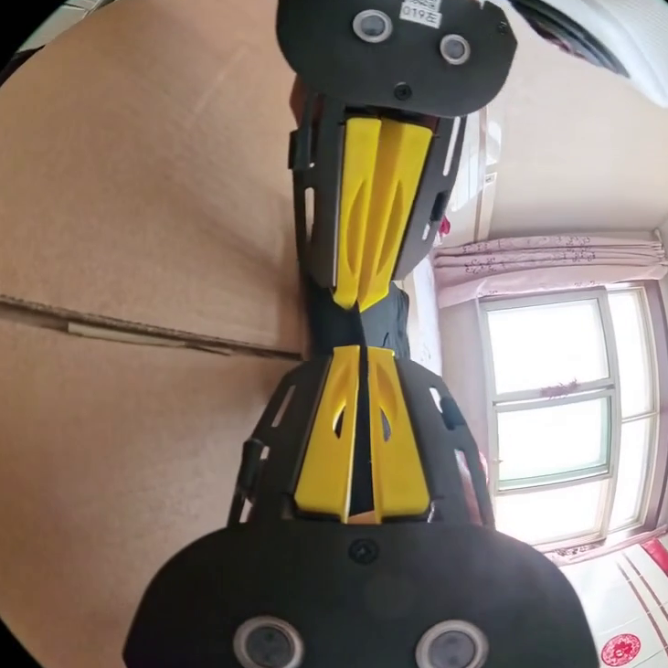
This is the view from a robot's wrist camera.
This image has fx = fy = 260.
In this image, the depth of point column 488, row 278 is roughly 1.94 m.
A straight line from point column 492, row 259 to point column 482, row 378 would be 1.07 m long.
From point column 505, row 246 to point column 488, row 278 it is 0.36 m.
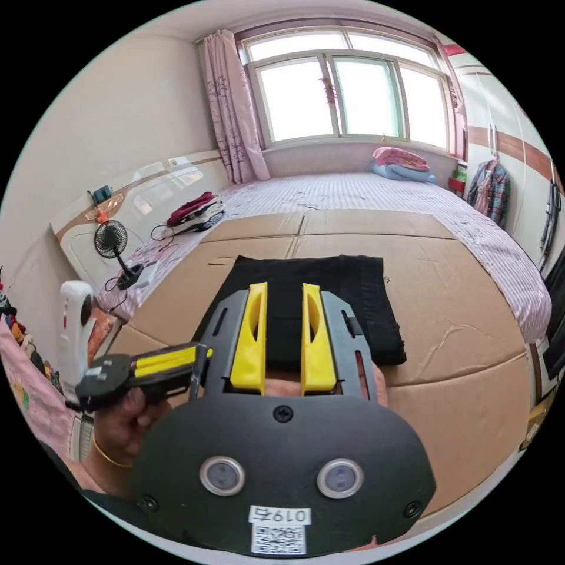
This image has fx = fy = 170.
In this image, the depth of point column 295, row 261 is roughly 0.40 m.
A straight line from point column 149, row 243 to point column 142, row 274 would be 0.44 m long.
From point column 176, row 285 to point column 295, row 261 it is 0.41 m.
